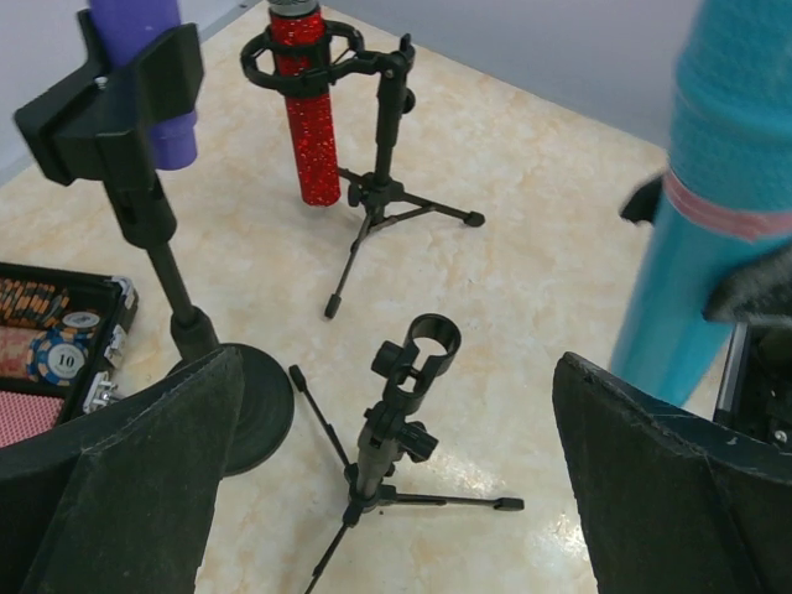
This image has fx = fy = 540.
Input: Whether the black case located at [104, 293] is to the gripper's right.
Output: No
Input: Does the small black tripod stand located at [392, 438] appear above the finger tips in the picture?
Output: No
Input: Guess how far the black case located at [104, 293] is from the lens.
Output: 45.0 cm
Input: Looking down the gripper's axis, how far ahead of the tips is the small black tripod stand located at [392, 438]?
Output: 2.8 cm
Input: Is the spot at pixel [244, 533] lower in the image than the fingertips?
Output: Yes
